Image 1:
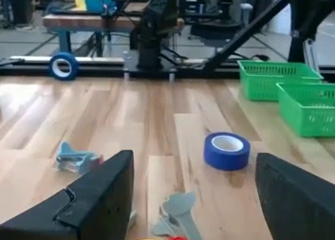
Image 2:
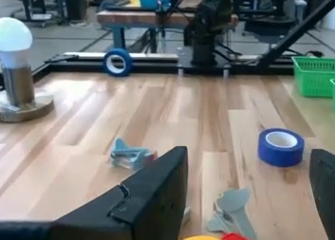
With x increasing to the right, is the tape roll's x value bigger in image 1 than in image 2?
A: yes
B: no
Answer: B
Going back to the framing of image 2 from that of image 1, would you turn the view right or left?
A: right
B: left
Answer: B
